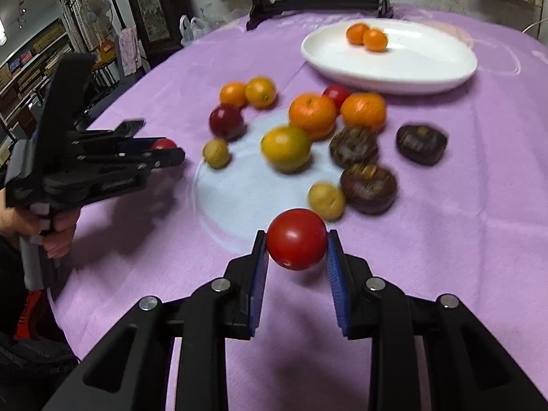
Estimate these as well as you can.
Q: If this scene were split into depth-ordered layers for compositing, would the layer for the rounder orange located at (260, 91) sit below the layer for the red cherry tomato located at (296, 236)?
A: yes
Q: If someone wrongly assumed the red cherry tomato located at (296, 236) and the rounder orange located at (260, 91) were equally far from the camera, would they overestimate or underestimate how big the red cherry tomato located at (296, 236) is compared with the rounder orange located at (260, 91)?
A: overestimate
